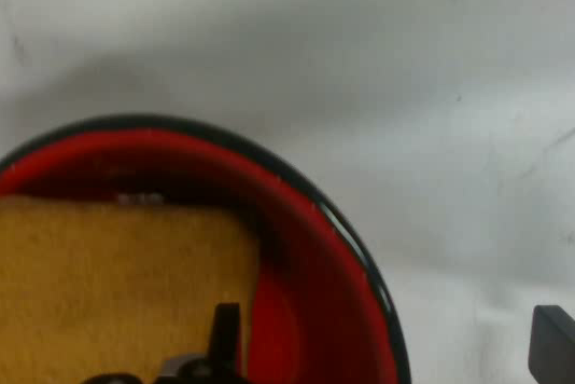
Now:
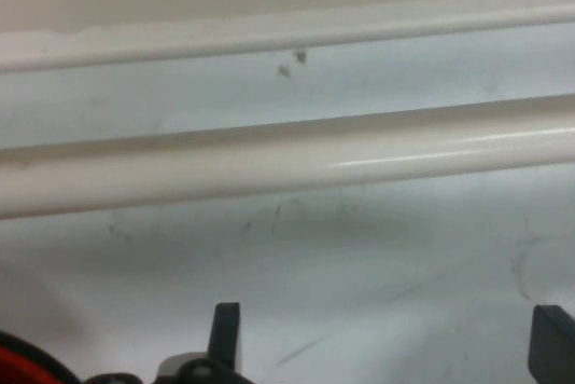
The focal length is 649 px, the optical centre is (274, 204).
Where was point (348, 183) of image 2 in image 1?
out of view
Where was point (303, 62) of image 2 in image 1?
out of view
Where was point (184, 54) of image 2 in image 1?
out of view
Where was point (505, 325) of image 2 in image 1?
out of view
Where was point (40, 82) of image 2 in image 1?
out of view
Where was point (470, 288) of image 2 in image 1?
out of view
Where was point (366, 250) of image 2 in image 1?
out of view
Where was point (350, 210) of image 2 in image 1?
out of view
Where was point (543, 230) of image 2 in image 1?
out of view
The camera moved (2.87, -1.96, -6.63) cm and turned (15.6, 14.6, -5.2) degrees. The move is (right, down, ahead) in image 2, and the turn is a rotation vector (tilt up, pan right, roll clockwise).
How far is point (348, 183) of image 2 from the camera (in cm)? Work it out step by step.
Match in image 1: out of view, so can't triangulate
Depth ≈ 20.4 cm
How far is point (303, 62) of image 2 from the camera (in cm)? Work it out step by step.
Match in image 1: out of view, so can't triangulate
Depth ≈ 33.4 cm
